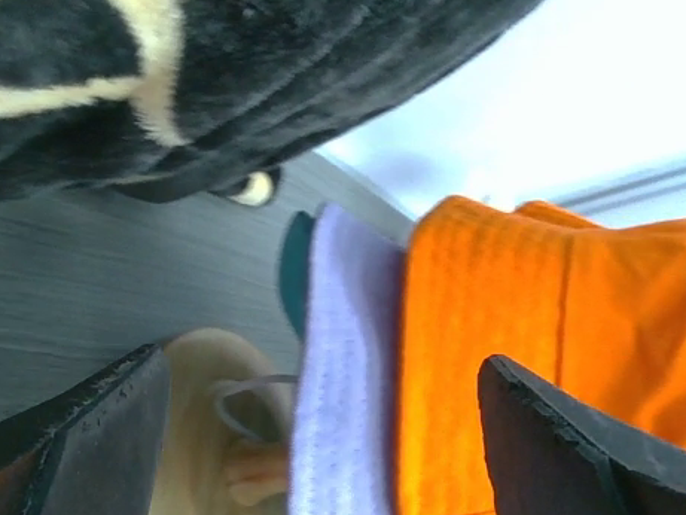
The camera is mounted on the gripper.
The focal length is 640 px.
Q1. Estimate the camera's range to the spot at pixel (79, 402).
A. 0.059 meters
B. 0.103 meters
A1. B

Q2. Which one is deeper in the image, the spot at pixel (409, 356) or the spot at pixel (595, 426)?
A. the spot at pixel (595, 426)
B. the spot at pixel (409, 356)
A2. B

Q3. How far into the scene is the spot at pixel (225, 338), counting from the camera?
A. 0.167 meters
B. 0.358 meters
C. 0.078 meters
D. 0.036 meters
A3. B

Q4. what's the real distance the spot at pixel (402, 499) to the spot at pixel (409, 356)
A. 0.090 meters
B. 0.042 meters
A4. B

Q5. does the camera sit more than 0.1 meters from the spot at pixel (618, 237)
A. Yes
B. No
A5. A

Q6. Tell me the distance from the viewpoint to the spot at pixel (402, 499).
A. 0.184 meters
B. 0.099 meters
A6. A

